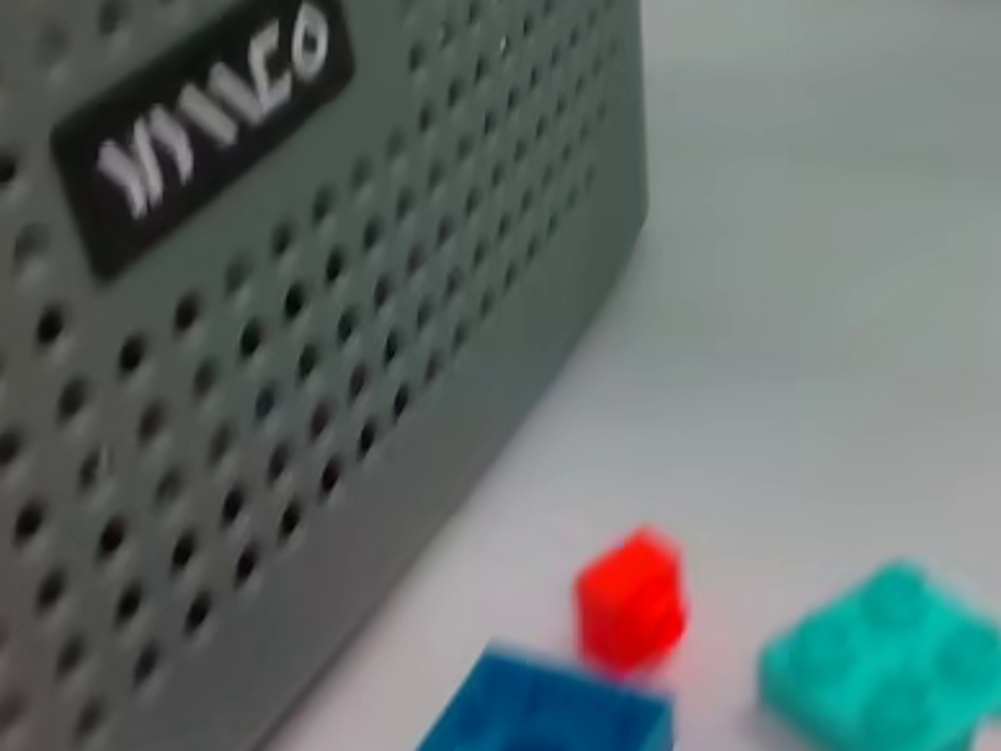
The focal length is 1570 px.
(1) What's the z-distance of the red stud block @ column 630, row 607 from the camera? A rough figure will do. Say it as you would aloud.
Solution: twenty-five centimetres
